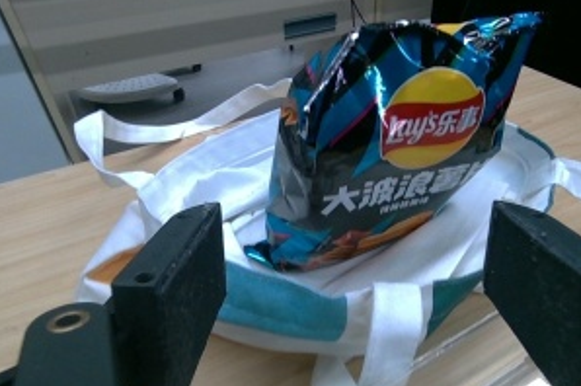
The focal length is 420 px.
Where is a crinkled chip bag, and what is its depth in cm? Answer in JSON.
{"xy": [392, 110], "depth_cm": 20.4}
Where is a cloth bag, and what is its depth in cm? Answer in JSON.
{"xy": [359, 308], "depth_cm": 20.2}
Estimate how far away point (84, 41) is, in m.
1.217
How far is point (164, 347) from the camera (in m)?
0.070
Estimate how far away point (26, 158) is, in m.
1.285
